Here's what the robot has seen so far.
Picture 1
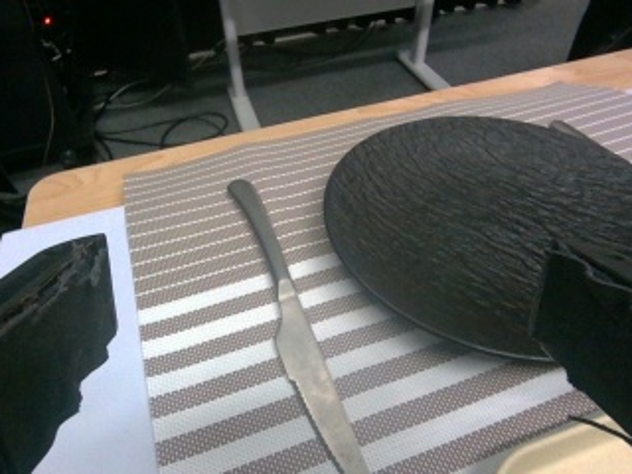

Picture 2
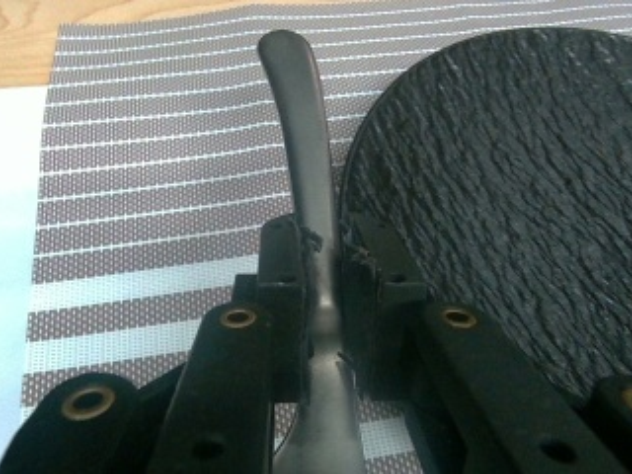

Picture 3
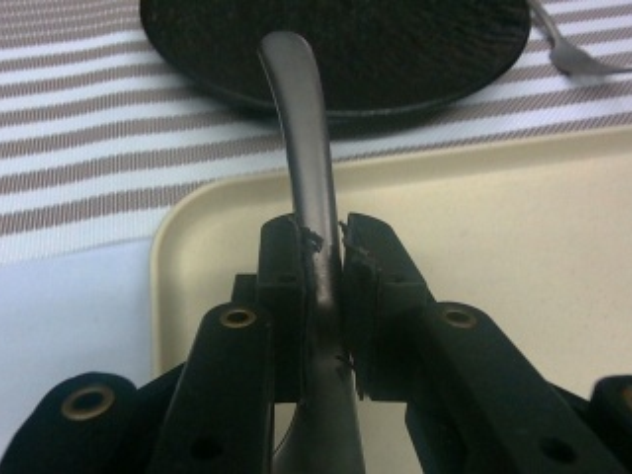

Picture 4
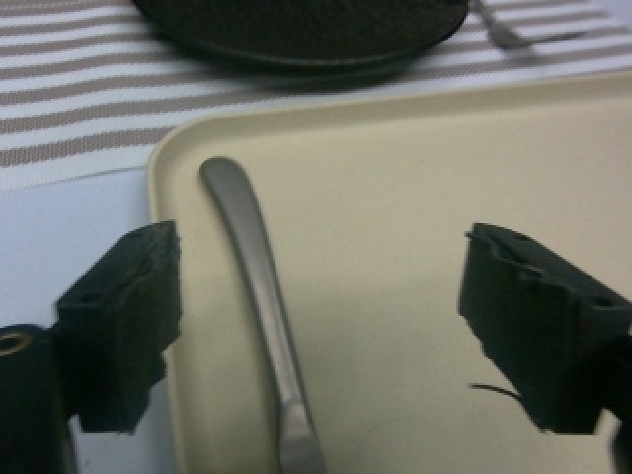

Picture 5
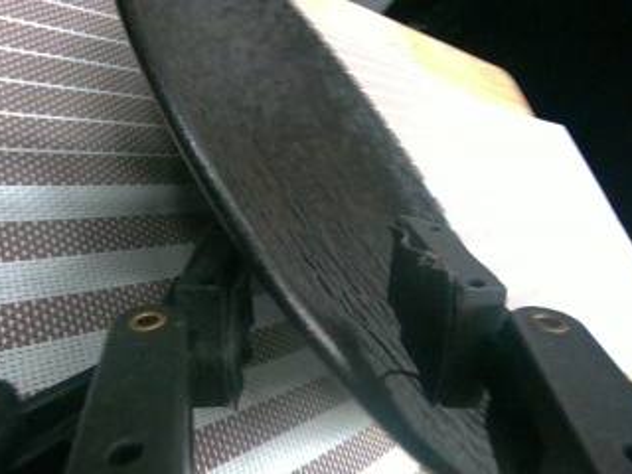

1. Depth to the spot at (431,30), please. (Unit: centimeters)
The range from the camera to the spot at (431,30) is 132 centimeters.
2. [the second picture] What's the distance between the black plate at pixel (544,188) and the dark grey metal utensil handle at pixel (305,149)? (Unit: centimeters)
The segment joining the black plate at pixel (544,188) and the dark grey metal utensil handle at pixel (305,149) has a length of 12 centimeters.
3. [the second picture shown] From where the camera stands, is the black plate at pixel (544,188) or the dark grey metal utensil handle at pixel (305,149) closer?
For the black plate at pixel (544,188) versus the dark grey metal utensil handle at pixel (305,149), closer to the camera is the dark grey metal utensil handle.
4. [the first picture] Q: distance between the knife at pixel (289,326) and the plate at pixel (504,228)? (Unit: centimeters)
From the knife at pixel (289,326) to the plate at pixel (504,228) it is 15 centimeters.
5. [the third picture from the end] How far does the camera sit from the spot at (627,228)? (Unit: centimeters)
Relative to the camera, the spot at (627,228) sits at a depth of 18 centimeters.
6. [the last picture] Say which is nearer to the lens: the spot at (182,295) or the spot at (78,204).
Weighing the spot at (182,295) against the spot at (78,204) for camera distance, the nearer is the spot at (182,295).
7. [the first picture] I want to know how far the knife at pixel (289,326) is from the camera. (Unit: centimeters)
Along the camera's viewing axis, the knife at pixel (289,326) is 23 centimeters out.
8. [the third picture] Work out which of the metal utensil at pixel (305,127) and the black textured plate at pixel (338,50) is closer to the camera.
Comparing how far the metal utensil at pixel (305,127) and the black textured plate at pixel (338,50) are from the camera, the nearer is the metal utensil.
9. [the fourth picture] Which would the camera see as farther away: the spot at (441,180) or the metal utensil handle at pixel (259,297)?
For the spot at (441,180) versus the metal utensil handle at pixel (259,297), the deeper object is the spot at (441,180).
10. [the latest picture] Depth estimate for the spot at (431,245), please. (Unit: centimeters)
The camera depth at the spot at (431,245) is 9 centimeters.
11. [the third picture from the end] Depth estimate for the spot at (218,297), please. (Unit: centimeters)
Measured from the camera, the spot at (218,297) is 15 centimeters away.
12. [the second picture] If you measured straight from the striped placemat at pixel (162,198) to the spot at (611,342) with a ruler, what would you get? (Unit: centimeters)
From the striped placemat at pixel (162,198) to the spot at (611,342) it is 18 centimeters.
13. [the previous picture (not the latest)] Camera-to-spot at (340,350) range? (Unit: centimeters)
The range from the camera to the spot at (340,350) is 14 centimeters.
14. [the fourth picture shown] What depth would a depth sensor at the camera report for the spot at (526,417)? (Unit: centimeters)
The camera is separated from the spot at (526,417) by 13 centimeters.
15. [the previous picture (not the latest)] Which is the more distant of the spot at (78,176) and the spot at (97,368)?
Between the spot at (78,176) and the spot at (97,368), the one lying at greater depth is the spot at (78,176).
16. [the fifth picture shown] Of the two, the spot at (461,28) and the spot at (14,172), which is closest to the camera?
Between the spot at (461,28) and the spot at (14,172), the one that comes first in depth is the spot at (14,172).
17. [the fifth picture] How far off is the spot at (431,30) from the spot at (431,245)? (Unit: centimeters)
The segment joining the spot at (431,245) and the spot at (431,30) has a length of 142 centimeters.
